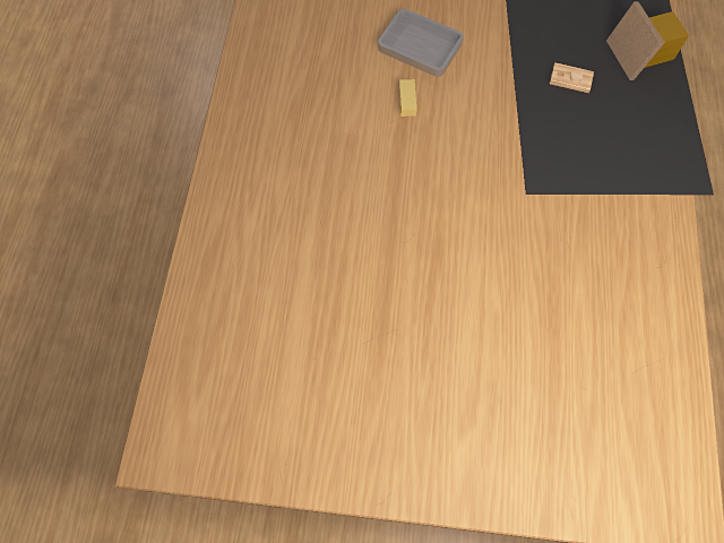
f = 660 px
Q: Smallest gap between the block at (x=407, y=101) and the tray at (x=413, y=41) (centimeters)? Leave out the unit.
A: 3.4
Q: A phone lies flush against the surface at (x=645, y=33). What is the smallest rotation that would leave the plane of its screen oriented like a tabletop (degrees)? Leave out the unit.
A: 75
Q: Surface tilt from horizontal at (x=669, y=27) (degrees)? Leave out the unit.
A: 0
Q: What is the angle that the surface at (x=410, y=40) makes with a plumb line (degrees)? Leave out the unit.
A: 90
